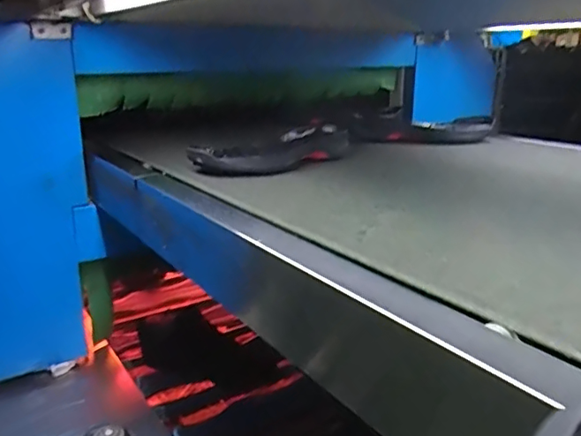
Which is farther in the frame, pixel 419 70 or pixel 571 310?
pixel 419 70

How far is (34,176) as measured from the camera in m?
1.32

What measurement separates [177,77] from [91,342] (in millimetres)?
583

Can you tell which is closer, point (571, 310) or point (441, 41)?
point (571, 310)

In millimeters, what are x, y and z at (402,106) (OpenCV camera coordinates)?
(285, -285, 1402)

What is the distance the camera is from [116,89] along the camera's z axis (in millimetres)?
1028

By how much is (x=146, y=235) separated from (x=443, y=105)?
3.315 feet

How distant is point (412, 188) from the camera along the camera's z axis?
2.423 ft

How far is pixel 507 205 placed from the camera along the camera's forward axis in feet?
2.21

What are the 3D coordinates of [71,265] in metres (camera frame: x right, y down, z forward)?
(-0.643, 0.139, 1.610)

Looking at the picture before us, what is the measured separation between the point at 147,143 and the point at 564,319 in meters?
1.00

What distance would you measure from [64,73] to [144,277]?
658mm

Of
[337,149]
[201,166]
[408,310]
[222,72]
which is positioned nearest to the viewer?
[408,310]

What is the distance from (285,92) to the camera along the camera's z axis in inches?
51.38

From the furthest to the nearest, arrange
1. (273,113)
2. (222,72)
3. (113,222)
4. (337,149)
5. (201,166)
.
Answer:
1. (273,113)
2. (222,72)
3. (113,222)
4. (337,149)
5. (201,166)

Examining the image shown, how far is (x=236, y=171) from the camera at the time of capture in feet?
2.67

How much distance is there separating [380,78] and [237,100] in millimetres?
384

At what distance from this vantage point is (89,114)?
1034mm

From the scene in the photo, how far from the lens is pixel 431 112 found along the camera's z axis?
1477mm

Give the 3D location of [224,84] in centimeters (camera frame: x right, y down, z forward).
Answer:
(-14.5, -29.5, 121.1)

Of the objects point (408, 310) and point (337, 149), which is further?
point (337, 149)

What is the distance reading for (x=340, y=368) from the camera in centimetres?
67.9

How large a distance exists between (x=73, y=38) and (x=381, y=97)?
783mm
